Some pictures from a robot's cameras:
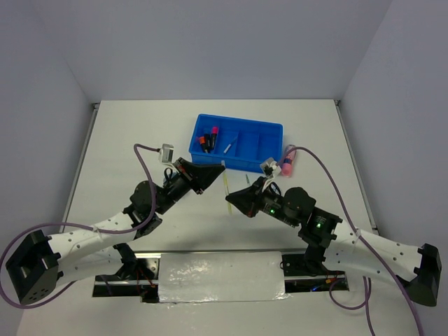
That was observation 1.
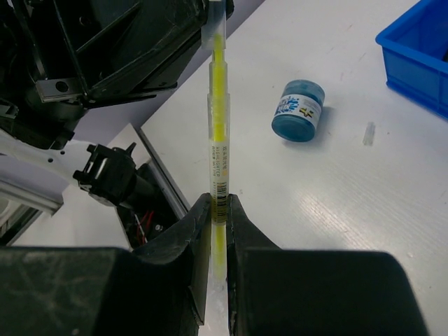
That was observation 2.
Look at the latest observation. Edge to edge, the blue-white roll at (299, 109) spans 6.2 cm.
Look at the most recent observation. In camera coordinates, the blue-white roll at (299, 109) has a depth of 37.8 cm.
